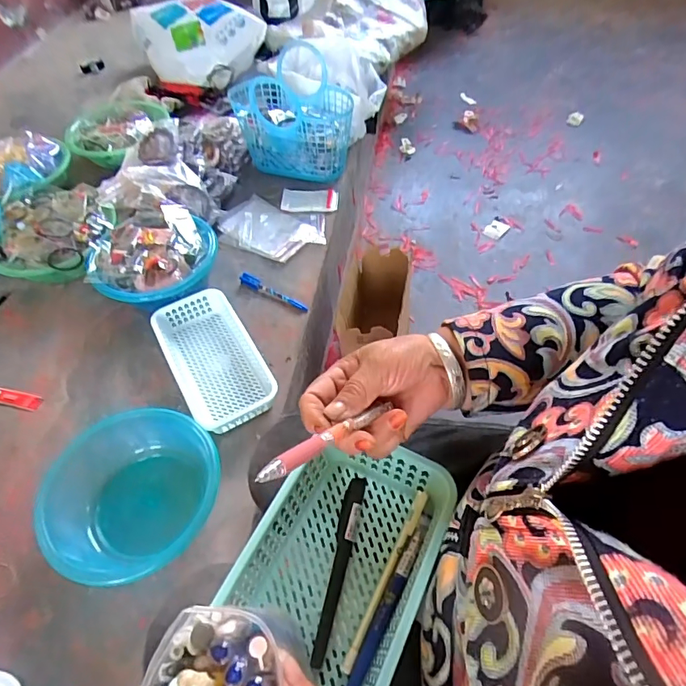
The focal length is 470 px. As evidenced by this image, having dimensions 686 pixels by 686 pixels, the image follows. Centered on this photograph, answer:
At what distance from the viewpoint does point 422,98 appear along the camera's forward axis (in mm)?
1760

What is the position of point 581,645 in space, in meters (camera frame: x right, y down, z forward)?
(0.090, 0.114, 0.171)

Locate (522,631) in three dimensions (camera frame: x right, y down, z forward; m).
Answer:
(0.077, 0.123, 0.194)

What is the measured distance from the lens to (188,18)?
1569mm

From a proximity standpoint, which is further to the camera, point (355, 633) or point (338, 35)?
point (338, 35)

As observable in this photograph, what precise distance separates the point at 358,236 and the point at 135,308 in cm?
62.6

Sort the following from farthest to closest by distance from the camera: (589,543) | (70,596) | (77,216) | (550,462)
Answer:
(77,216)
(70,596)
(550,462)
(589,543)

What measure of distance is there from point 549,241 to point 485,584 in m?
1.200

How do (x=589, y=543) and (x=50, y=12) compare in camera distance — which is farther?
(x=50, y=12)

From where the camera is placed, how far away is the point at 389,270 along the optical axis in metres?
1.015

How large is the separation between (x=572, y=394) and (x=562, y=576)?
0.104 metres

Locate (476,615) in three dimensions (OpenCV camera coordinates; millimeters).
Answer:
(63, 128, 216)

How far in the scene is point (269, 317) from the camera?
34.84 inches

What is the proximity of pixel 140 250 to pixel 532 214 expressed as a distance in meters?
1.010

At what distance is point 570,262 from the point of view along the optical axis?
1.225 m

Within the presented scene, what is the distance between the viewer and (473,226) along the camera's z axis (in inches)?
50.52

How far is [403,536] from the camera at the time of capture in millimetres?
384

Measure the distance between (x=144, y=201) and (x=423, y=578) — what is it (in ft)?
3.115

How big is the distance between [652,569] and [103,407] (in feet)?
2.714

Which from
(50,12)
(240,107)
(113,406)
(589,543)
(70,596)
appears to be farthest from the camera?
(50,12)

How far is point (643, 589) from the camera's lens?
0.410 feet

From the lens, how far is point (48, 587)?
641mm

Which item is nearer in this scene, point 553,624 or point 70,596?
point 553,624
